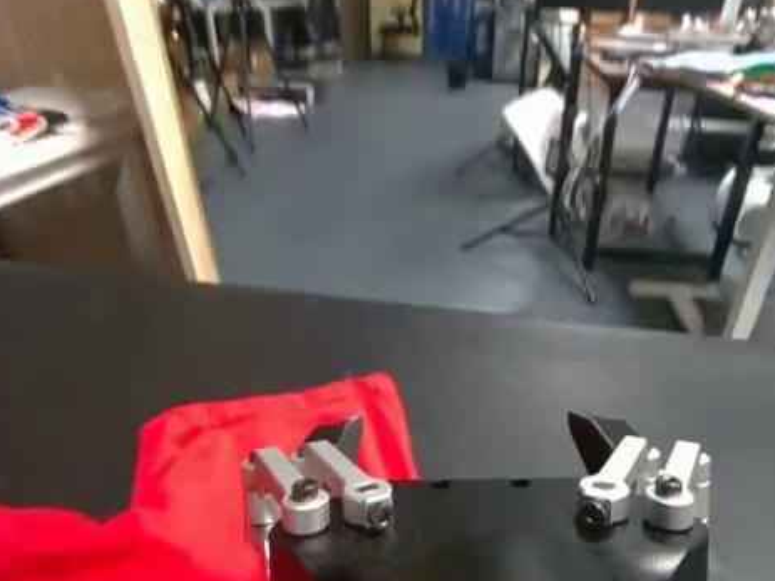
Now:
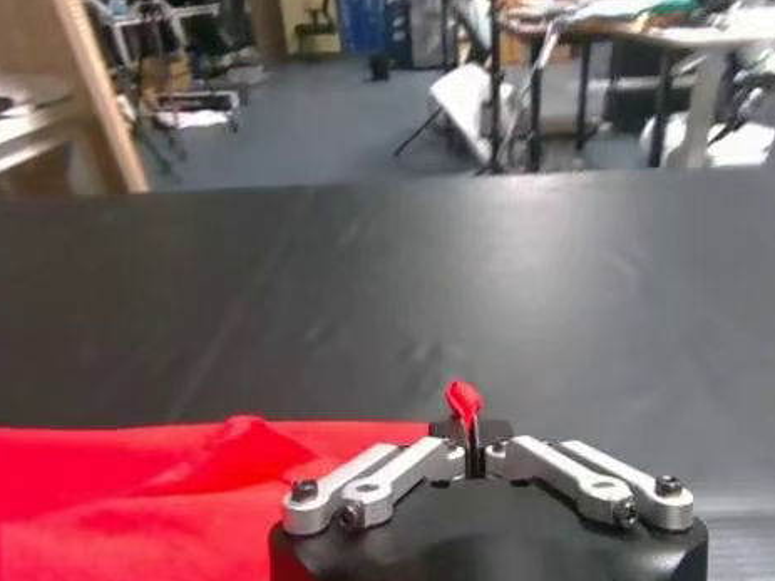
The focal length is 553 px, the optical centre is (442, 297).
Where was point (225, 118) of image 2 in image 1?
[298, 111]
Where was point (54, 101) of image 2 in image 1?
[108, 119]
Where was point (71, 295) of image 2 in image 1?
[10, 444]
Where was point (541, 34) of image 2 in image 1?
[622, 77]
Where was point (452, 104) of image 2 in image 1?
[523, 132]
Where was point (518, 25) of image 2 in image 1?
[599, 62]
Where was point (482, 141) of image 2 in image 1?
[547, 177]
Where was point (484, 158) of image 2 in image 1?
[548, 192]
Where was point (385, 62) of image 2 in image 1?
[464, 71]
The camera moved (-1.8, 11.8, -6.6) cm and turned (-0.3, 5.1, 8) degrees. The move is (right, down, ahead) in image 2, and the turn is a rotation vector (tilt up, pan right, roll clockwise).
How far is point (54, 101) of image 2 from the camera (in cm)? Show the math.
Match in image 1: (108, 119)
Lens distortion: small
With the camera's turn undone = (108, 119) rotated by (0.3, -5.1, -8) degrees = (12, 159)
Disparity in y = 159 - 101 = 58 px
Pixels from centre = 159 - 297 = -138 px
Depth = (focal length * move down - pixels from centre * move ahead) / disparity = (553 * 11.8 - (-138) * (-6.6)) / 58 = (6525.4 - 910.8) / 58 = 5614.6 / 58 = 96.8 cm
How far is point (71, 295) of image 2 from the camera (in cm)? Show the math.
Match in image 1: (10, 444)
Lens distortion: small
With the camera's turn undone = (10, 444) rotated by (0.3, -5.1, -8) degrees = (-47, 519)
Disparity in y = 519 - 295 = 224 px
Pixels from centre = 519 - 297 = 222 px
Depth = (focal length * move down - pixels from centre * move ahead) / disparity = (553 * 11.8 - 222 * (-6.6)) / 224 = (6525.4 - (-1465.2)) / 224 = 7990.6 / 224 = 35.7 cm
